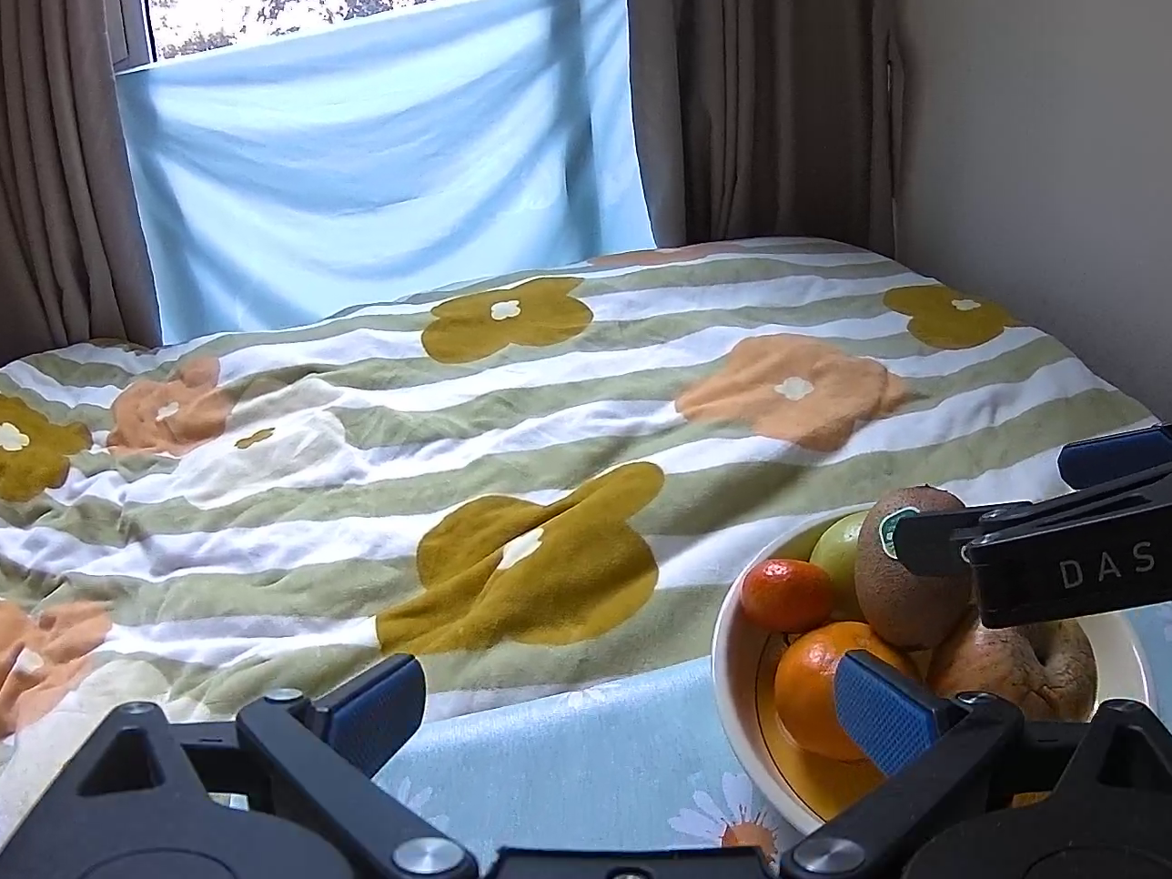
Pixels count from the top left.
[request] is the small red fruit thinner than 7 centimetres across
Yes or no?
[reply] yes
[request] How far from the camera would you say the light blue daisy-print cloth is? (in centimeters) Just the number.
[reply] 26.2
[request] Range to the small red fruit? (in centimeters) Just the number.
[reply] 26.2
